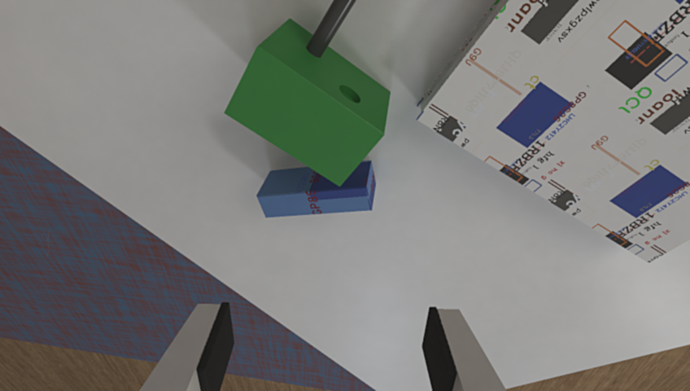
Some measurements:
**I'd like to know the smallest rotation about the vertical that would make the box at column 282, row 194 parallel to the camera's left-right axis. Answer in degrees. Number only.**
12

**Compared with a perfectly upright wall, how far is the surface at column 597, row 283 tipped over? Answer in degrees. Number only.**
90

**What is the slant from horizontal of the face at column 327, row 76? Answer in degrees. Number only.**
90

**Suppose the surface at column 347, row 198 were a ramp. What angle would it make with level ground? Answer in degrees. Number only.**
0

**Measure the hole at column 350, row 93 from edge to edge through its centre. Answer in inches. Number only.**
0.5

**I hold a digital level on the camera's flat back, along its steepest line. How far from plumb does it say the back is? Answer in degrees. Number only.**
52

